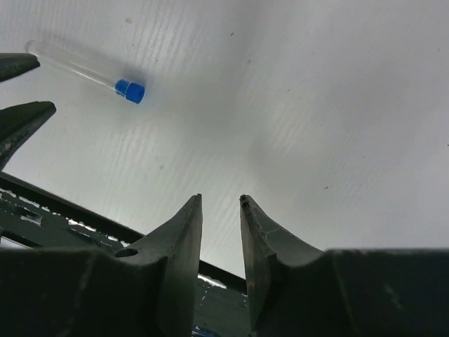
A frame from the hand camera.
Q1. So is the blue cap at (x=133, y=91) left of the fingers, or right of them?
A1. left

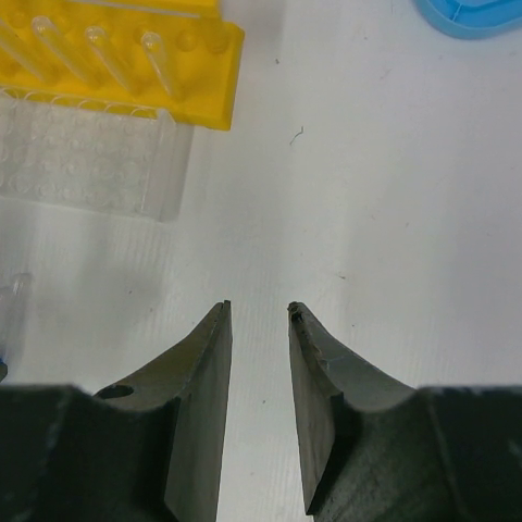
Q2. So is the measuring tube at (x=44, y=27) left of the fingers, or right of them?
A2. left

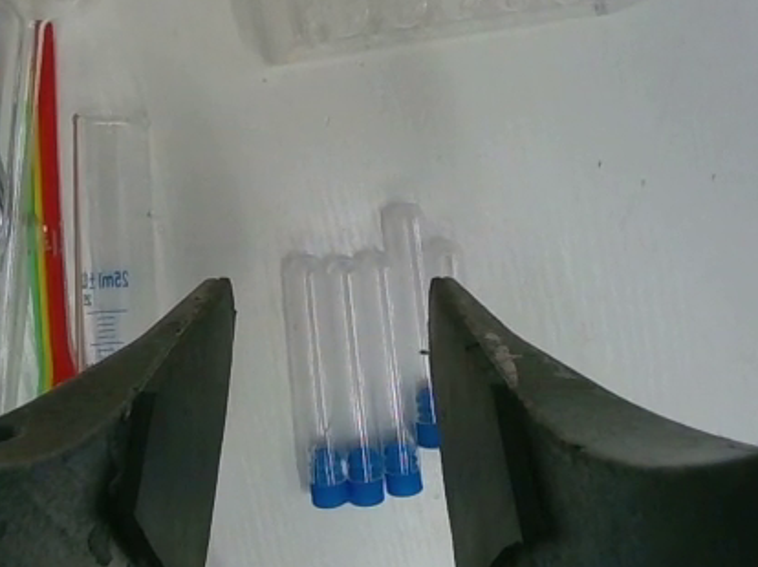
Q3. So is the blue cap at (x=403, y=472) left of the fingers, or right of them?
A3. right

